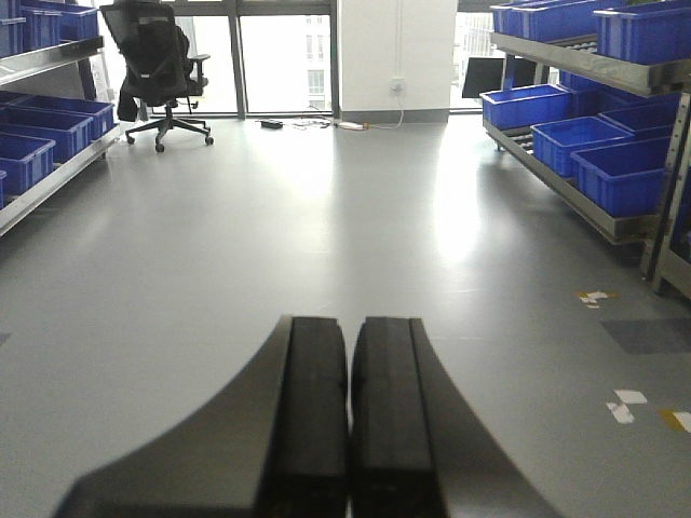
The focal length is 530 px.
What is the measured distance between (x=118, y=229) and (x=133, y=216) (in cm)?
36.3

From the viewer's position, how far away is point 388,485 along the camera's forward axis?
0.074 meters

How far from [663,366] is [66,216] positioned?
264.1 cm

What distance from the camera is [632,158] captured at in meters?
2.305

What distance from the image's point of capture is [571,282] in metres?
2.026

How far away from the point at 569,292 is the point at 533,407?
0.620 metres

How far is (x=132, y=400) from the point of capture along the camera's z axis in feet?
5.039

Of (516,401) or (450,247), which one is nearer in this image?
(516,401)

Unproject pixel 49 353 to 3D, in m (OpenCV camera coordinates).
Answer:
(-0.802, 0.333, 1.521)

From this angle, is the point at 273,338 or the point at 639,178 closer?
the point at 273,338

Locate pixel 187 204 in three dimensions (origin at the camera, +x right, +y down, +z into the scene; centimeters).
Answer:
(-88.9, -18.9, 326.0)

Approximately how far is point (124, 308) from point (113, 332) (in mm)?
116

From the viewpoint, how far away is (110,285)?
1.873m

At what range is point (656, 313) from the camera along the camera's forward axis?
1841 millimetres

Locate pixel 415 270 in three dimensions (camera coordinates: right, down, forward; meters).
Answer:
(0.303, 0.129, 1.975)

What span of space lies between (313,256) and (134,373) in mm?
840

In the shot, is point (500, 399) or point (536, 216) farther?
point (536, 216)

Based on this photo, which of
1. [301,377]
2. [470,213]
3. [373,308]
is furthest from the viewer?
[470,213]

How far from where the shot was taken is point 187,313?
181.1cm

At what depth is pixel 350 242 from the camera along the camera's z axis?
2252 millimetres

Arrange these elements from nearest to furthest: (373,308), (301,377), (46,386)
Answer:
(301,377) < (46,386) < (373,308)

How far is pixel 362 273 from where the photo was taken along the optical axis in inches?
76.38

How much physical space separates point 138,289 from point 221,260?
1.441 feet
